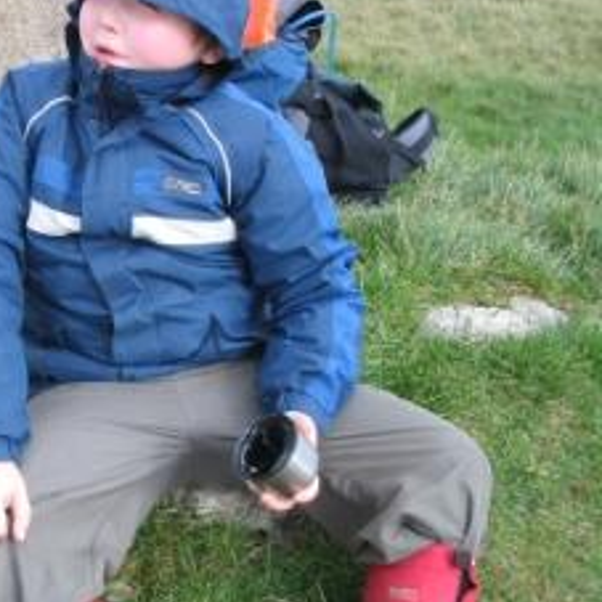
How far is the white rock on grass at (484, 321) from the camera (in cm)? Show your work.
Opposite edges: (422, 329), (565, 314)
Real span ≈ 38.5 cm
Span in the image = √((565 − 422)² + (329 − 314)²) = 144 px
Focal length ≈ 1210 px
Depth = focal length × real span / span in the image = 1210 × 38.5 / 144 = 323.5 cm
